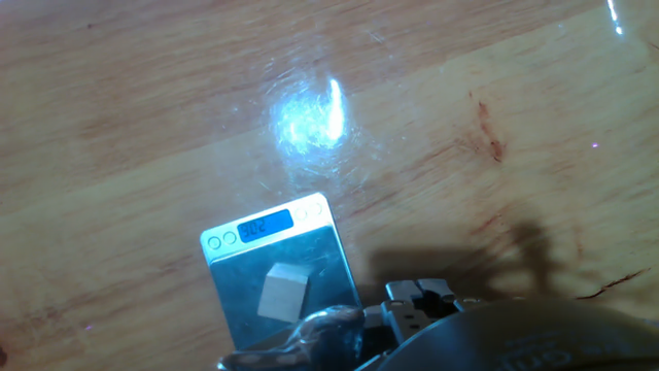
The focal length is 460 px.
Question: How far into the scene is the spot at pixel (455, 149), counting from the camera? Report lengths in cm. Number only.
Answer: 38

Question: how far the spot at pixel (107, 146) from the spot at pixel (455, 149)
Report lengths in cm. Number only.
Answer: 28

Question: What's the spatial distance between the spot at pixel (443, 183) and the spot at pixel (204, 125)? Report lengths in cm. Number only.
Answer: 20

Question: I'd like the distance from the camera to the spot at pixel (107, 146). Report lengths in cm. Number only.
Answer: 38

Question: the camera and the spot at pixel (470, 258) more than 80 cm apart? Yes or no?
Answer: no

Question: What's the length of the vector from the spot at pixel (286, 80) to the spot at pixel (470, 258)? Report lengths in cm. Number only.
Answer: 21

